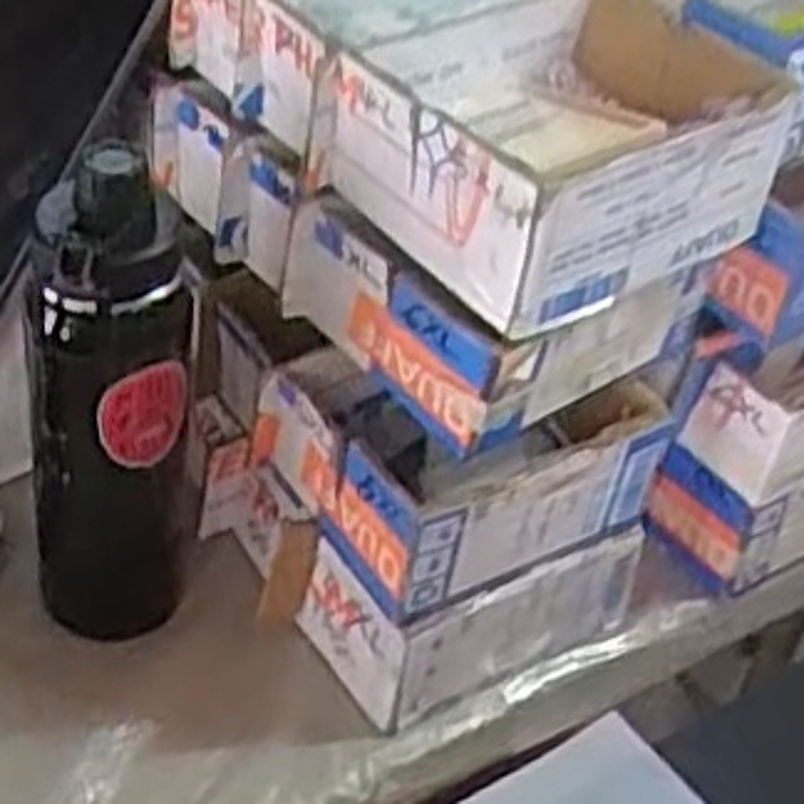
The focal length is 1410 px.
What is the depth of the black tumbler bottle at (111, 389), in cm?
71.0
